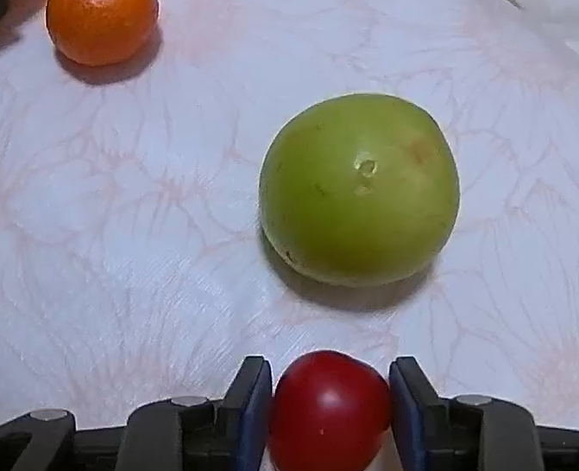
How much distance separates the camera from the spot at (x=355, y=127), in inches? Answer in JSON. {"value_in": 6.1}
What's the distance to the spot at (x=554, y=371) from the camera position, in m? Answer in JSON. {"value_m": 0.184}
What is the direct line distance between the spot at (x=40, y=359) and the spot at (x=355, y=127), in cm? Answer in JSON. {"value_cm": 10.4}
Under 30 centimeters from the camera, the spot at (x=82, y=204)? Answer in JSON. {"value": true}
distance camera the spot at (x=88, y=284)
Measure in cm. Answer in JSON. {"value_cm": 17.5}
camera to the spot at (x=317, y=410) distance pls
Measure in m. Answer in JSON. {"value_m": 0.143}
